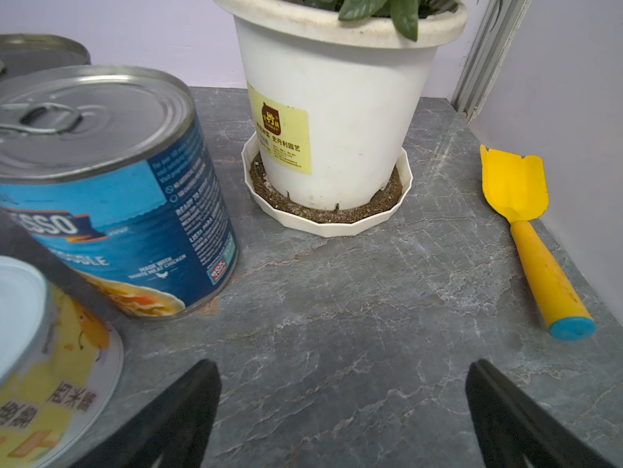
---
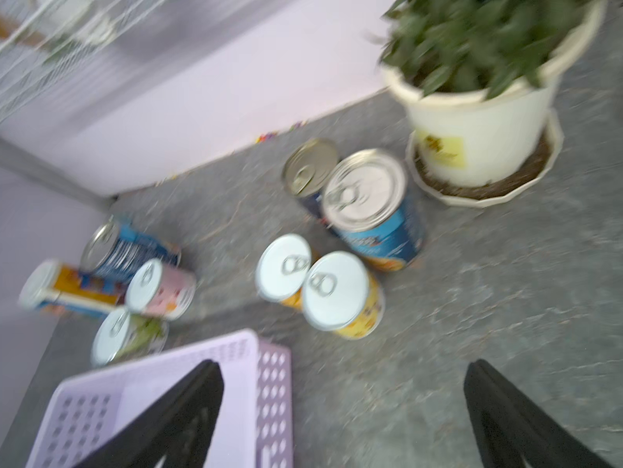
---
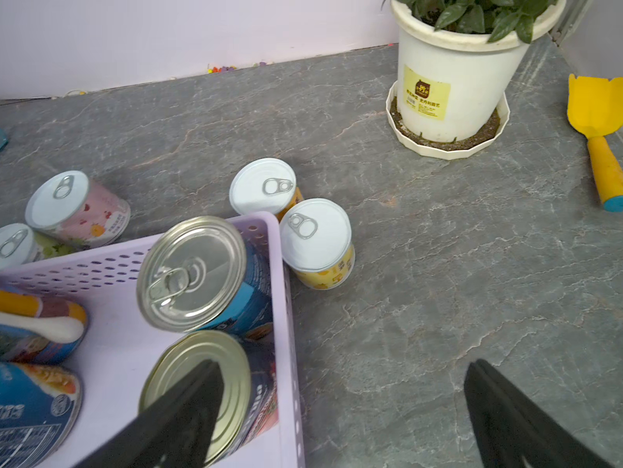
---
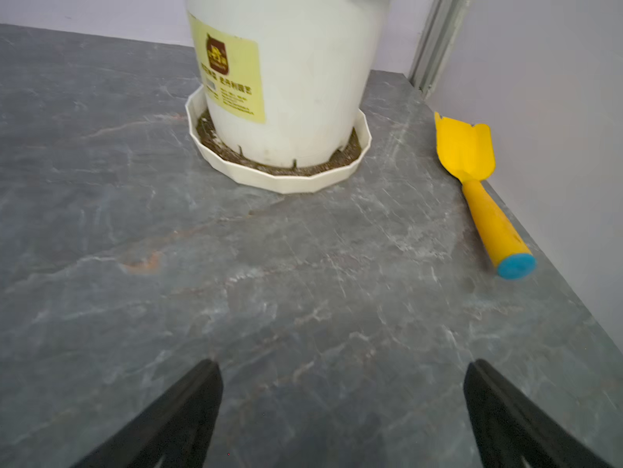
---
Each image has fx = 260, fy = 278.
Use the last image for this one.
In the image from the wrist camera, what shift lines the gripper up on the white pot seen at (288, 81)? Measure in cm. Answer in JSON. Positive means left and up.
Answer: {"left_cm": 3.5, "up_cm": 9.1}
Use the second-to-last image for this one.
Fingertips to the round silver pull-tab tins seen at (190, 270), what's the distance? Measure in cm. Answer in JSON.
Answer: {"answer_cm": 15.7}
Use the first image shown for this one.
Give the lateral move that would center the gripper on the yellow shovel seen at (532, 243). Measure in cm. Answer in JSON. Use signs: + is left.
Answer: {"left_cm": -15.8}
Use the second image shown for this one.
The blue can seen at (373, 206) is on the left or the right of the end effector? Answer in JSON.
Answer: {"answer": "right"}
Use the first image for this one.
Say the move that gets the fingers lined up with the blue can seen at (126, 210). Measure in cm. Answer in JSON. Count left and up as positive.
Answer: {"left_cm": 9.0, "up_cm": 4.5}
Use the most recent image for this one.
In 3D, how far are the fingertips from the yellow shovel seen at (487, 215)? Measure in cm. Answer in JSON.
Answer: {"answer_cm": 17.6}
